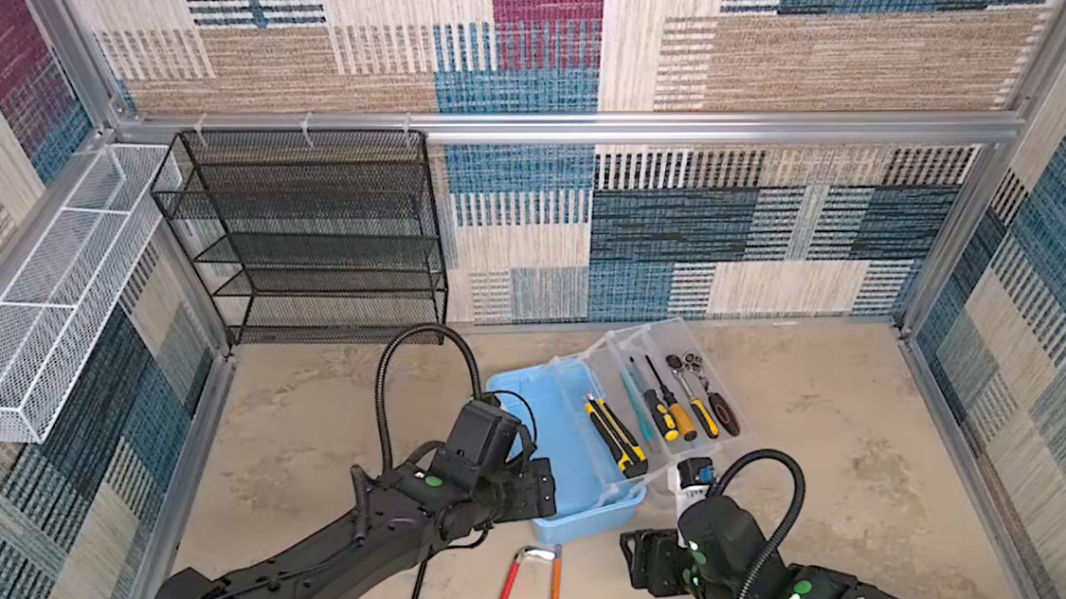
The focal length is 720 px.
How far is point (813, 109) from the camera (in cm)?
97.2
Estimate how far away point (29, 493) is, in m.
0.804
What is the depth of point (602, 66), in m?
0.925
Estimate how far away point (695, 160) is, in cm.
104.1
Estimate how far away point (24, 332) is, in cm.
76.2
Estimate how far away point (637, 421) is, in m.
1.008
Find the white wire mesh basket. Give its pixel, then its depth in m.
(25, 358), 0.734 m
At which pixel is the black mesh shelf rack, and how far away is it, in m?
(297, 238), 1.125 m
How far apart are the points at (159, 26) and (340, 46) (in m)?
0.214
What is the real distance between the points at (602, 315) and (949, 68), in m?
0.607
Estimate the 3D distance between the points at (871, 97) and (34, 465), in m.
1.136
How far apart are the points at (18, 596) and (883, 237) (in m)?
1.267
